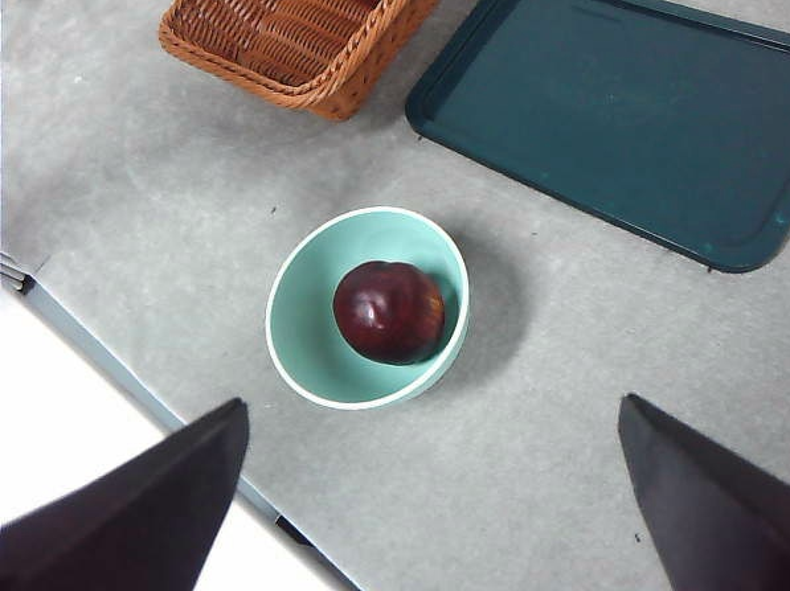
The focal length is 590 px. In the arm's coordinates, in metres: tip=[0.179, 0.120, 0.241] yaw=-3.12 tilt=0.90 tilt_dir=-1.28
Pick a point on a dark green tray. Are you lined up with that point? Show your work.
Dark green tray: at (635, 107)
Spot straight below the gripper: (567, 521)
Error right in the picture ≈ 0.070 m
Error up in the picture ≈ 0.248 m
Picture right, in the arm's axes = (cos(yaw), sin(yaw)) = (cos(-3.12), sin(-3.12)) = (-1.000, -0.022)
Picture up, in the arm's axes = (-sin(yaw), cos(yaw)) = (0.022, -1.000)
Move = error right · picture right + error up · picture up = 0.070 · (-1.000, -0.022) + 0.248 · (0.022, -1.000) = (-0.065, -0.250) m
New position = tip + move = (0.179, 0.120) + (-0.065, -0.250) = (0.114, -0.130) m
Length of the move = √((-0.065)² + (-0.250)²) = 0.258 m
Lined up (within 0.02 m)? 0.258 ≥ 0.02, so no
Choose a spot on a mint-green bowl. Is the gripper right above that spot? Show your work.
Mint-green bowl: at (298, 340)
Spot straight below the gripper: (567, 521)
Error right in the picture ≈ -0.140 m
Error up in the picture ≈ 0.097 m
Picture right, in the arm's axes = (cos(yaw), sin(yaw)) = (cos(-3.12), sin(-3.12)) = (-1.000, -0.022)
Picture up, in the arm's axes = (-sin(yaw), cos(yaw)) = (0.022, -1.000)
Move = error right · picture right + error up · picture up = -0.140 · (-1.000, -0.022) + 0.097 · (0.022, -1.000) = (0.142, -0.094) m
New position = tip + move = (0.179, 0.120) + (0.142, -0.094) = (0.321, 0.026) m
Length of the move = √(0.142² + (-0.094)²) = 0.170 m
Lined up (within 0.02 m)? 0.170 ≥ 0.02, so no
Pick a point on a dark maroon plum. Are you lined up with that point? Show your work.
Dark maroon plum: at (389, 311)
Spot straight below the gripper: (567, 521)
Error right in the picture ≈ -0.077 m
Error up in the picture ≈ 0.101 m
Picture right, in the arm's axes = (cos(yaw), sin(yaw)) = (cos(-3.12), sin(-3.12)) = (-1.000, -0.022)
Picture up, in the arm's axes = (-sin(yaw), cos(yaw)) = (0.022, -1.000)
Move = error right · picture right + error up · picture up = -0.077 · (-1.000, -0.022) + 0.101 · (0.022, -1.000) = (0.079, -0.099) m
New position = tip + move = (0.179, 0.120) + (0.079, -0.099) = (0.258, 0.021) m
Length of the move = √(0.079² + (-0.099)²) = 0.127 m
Lined up (within 0.02 m)? 0.127 ≥ 0.02, so no
